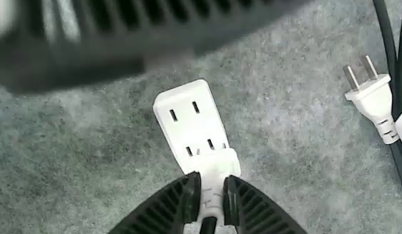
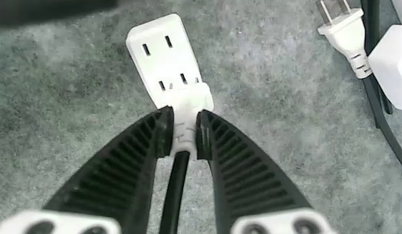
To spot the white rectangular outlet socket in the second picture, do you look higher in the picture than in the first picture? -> yes
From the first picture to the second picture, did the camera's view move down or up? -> down
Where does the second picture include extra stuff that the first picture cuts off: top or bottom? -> bottom
